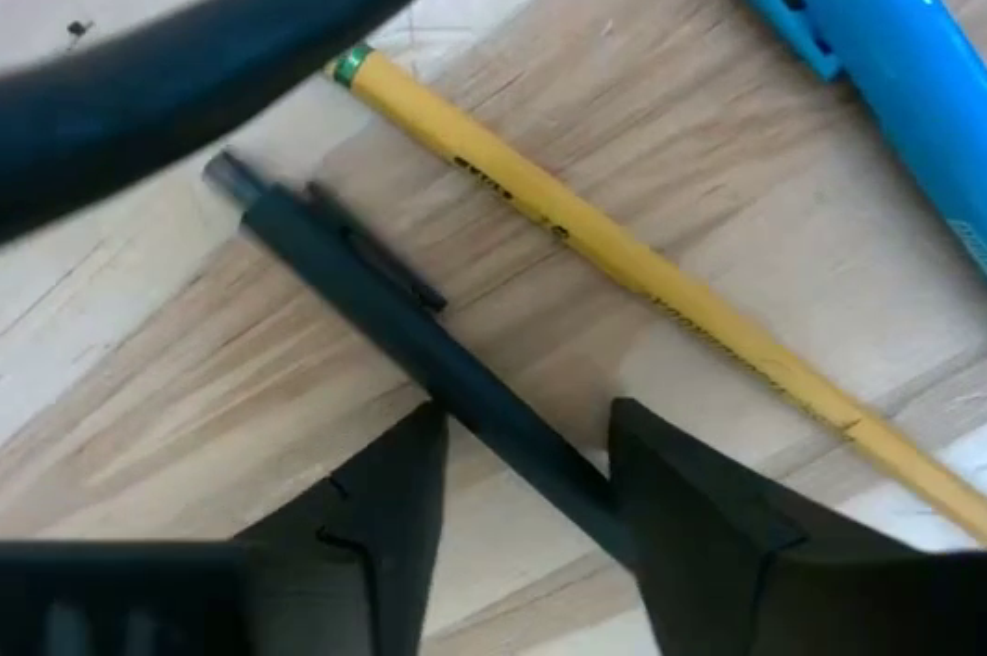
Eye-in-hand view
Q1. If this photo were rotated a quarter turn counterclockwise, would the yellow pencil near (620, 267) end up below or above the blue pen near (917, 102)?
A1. Below.

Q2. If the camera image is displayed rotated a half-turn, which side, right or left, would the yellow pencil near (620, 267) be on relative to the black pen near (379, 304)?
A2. Left.

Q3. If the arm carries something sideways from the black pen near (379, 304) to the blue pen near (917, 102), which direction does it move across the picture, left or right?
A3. Right.

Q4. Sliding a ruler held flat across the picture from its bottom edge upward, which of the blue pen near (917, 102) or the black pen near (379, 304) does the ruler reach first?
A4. The black pen.

